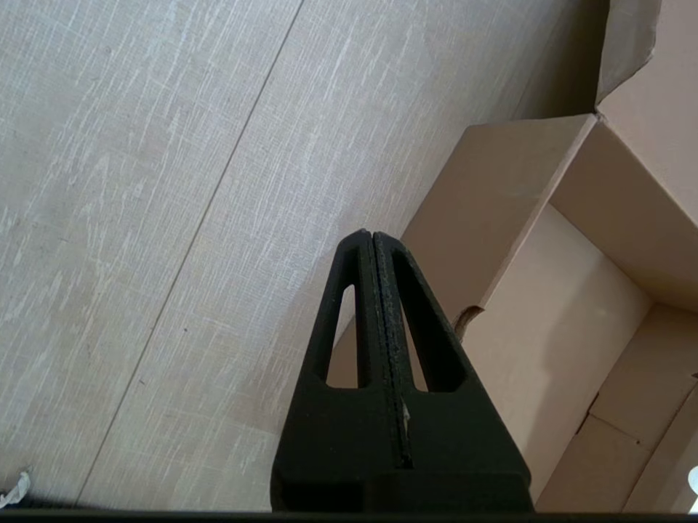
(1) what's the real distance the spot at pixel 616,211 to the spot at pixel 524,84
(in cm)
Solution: Estimated: 13.1 cm.
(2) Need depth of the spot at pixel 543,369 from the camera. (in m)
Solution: 0.478 m, roughly.
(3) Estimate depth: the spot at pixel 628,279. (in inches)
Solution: It's roughly 19.5 in from the lens.
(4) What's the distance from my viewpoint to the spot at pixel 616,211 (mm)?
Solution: 382 mm, roughly.
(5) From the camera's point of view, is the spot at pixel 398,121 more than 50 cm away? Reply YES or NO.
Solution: NO
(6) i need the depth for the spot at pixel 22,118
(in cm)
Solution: I'd estimate 26.8 cm.
